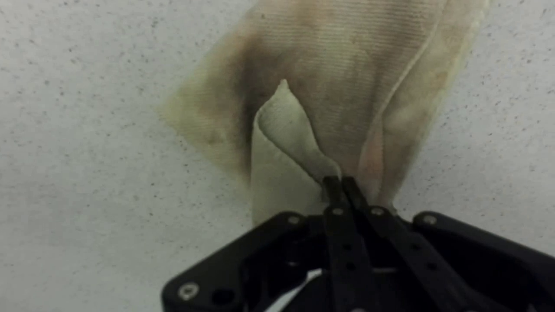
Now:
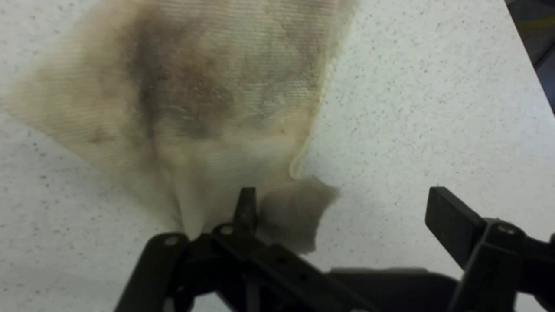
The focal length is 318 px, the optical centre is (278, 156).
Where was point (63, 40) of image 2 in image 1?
[196, 67]
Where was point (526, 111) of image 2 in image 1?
out of view
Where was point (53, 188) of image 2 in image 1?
[180, 173]
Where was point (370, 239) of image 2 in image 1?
hidden
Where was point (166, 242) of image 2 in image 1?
on the gripper
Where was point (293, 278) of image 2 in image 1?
on the gripper
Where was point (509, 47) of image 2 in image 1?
out of view
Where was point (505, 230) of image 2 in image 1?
on the gripper
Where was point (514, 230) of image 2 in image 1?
on the gripper
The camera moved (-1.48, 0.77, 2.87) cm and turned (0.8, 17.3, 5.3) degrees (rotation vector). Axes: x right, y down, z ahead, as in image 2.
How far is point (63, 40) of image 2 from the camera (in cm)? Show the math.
In image 1: (196, 67)
Lens distortion: small
Without the rotation = (196, 67) rotated by (-0.8, -17.3, -5.3) degrees = (72, 73)
Parallax in y = 73 - 40 = 33 px
Pixels from centre = 73 - 156 = -83 px
Depth = (focal length * move down - pixels from centre * move ahead) / parallax = (318 * 0.77 - (-83) * 2.87) / 33 = (244.86 - (-238.21)) / 33 = 483.07 / 33 = 14.6 cm
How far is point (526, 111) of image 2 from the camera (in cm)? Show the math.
In image 1: out of view, so can't triangulate
Depth ~ 27.4 cm
